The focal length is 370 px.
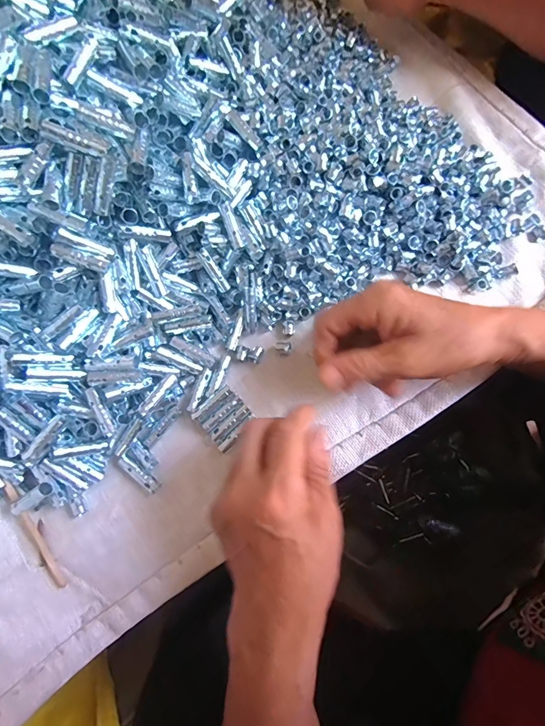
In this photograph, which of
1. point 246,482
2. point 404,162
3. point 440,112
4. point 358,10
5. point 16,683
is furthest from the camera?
point 358,10

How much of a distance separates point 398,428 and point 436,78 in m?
0.369

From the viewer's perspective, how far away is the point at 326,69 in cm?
37.5

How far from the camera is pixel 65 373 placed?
285 millimetres

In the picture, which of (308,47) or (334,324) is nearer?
(334,324)

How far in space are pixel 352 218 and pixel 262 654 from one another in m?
0.308

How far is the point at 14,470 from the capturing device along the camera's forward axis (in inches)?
11.45

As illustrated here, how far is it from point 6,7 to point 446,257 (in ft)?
1.198

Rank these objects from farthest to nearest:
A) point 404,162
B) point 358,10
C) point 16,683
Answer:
point 358,10 → point 404,162 → point 16,683

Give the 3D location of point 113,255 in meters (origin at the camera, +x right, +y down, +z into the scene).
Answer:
(-0.122, -0.082, 0.288)

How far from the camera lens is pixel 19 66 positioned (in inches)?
9.73

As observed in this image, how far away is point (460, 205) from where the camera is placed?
0.325 meters

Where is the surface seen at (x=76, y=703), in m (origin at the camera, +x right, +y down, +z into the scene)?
(-0.343, 0.596, 0.660)

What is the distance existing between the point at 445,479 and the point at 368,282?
1.556ft

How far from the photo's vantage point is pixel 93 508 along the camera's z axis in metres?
0.299

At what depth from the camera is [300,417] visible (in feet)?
0.754

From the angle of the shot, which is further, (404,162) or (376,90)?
(376,90)

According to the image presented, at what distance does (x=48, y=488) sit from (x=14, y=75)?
0.937ft

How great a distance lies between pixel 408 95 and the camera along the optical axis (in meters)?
0.384

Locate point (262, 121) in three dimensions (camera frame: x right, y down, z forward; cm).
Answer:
(-0.9, -20.6, 31.8)

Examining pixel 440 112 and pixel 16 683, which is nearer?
pixel 16 683

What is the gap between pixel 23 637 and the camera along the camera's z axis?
26.2 cm

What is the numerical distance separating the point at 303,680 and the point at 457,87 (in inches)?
20.48
